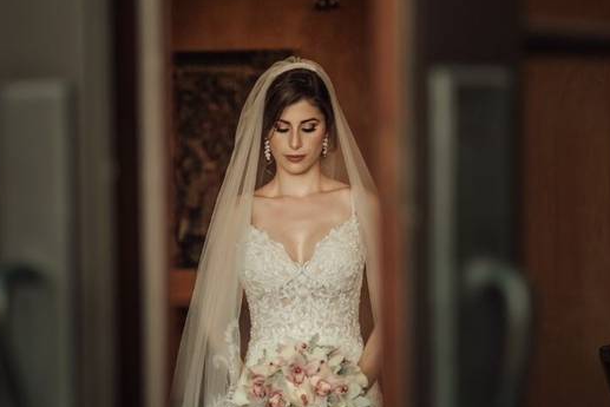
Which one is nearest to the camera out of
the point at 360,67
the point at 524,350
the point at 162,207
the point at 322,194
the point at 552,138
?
the point at 524,350

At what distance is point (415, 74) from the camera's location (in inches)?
45.3

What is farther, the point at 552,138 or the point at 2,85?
the point at 552,138

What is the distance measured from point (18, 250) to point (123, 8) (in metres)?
0.30

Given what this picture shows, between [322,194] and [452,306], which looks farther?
[322,194]

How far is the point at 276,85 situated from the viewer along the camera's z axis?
3.42 metres

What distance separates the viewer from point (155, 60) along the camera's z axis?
4.05 feet

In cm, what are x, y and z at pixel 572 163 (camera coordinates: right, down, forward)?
(111, -16, 447)

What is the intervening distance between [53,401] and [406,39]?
0.55 metres

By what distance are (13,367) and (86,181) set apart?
22 cm

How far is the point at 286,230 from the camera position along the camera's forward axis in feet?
11.4

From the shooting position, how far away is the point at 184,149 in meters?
5.29

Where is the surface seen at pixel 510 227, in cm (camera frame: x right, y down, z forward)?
(22, 3, 116)

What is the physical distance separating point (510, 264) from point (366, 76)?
14.0 feet

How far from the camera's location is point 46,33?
121 cm

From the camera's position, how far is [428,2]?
3.81ft

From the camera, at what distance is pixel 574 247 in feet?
14.5

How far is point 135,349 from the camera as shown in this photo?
124cm

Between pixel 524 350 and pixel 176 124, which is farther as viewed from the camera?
pixel 176 124

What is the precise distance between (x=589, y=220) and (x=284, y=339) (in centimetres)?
166

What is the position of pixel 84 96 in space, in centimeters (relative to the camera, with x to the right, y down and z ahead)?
(-24, -12, 119)

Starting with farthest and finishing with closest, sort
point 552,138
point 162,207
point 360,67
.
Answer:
point 360,67
point 552,138
point 162,207

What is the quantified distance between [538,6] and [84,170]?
11.3 ft
